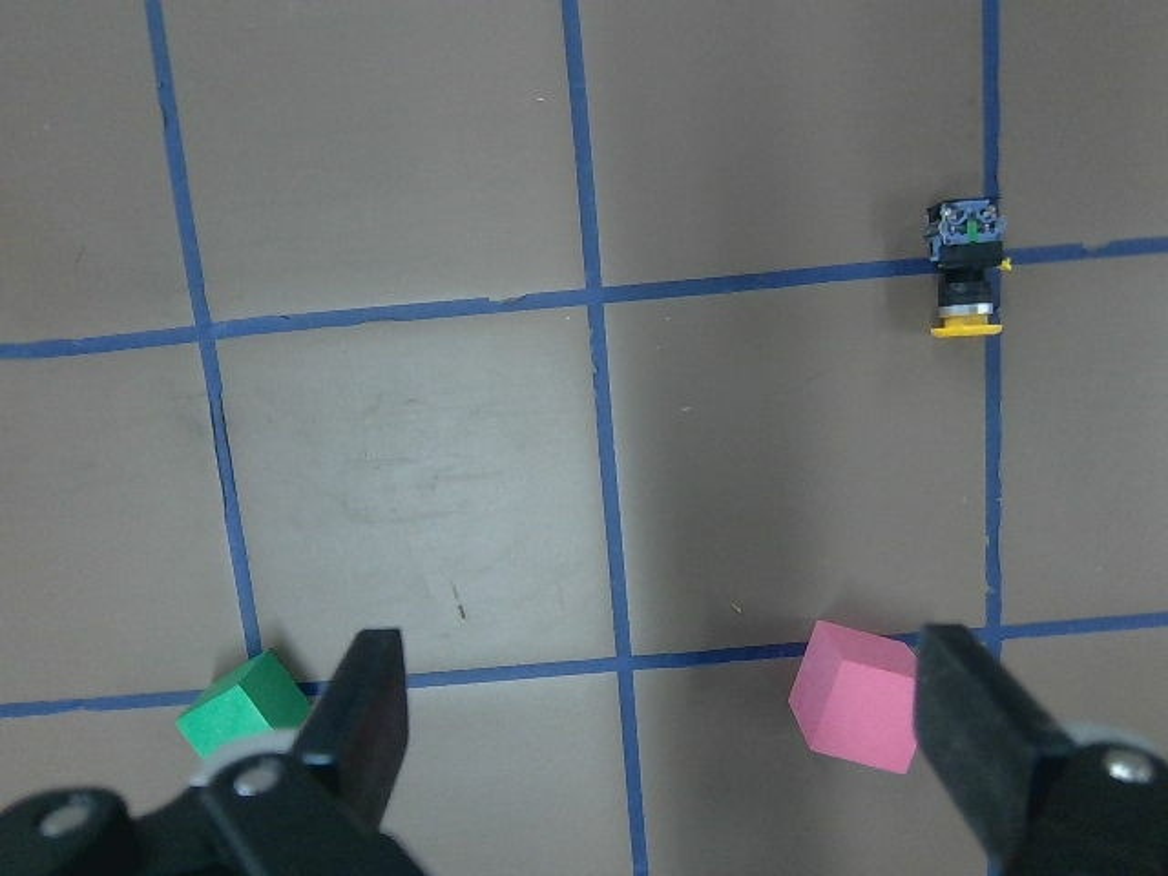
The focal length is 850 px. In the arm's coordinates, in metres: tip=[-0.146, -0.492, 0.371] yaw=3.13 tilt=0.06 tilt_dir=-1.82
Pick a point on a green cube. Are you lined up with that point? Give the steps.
Green cube: at (258, 698)
Where the gripper would land: (623, 408)
Gap right in the picture ≈ -0.224 m
Gap up in the picture ≈ -0.171 m
Picture right, in the arm's axes = (cos(yaw), sin(yaw)) = (cos(3.13), sin(3.13)) = (-1.000, 0.012)
Picture up, in the arm's axes = (-sin(yaw), cos(yaw)) = (-0.012, -1.000)
Move = gap right × picture right + gap up × picture up = -0.224 × (-1.000, 0.012) + (-0.171) × (-0.012, -1.000) = (0.226, 0.168) m
Target = tip + move = (-0.146, -0.492) + (0.226, 0.168) = (0.080, -0.324) m
Distance to move = √(0.226² + 0.168²) = 0.282 m
Lined up (within 0.02 m)? 0.282 ≥ 0.02, so no
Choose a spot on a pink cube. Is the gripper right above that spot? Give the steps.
Pink cube: at (853, 688)
Where the gripper would land: (623, 408)
Gap right in the picture ≈ 0.129 m
Gap up in the picture ≈ -0.157 m
Picture right, in the arm's axes = (cos(yaw), sin(yaw)) = (cos(3.13), sin(3.13)) = (-1.000, 0.012)
Picture up, in the arm's axes = (-sin(yaw), cos(yaw)) = (-0.012, -1.000)
Move = gap right × picture right + gap up × picture up = 0.129 × (-1.000, 0.012) + (-0.157) × (-0.012, -1.000) = (-0.127, 0.159) m
Target = tip + move = (-0.146, -0.492) + (-0.127, 0.159) = (-0.273, -0.333) m
Distance to move = √((-0.127)² + 0.159²) = 0.203 m
Lined up (within 0.02 m)? 0.203 ≥ 0.02, so no
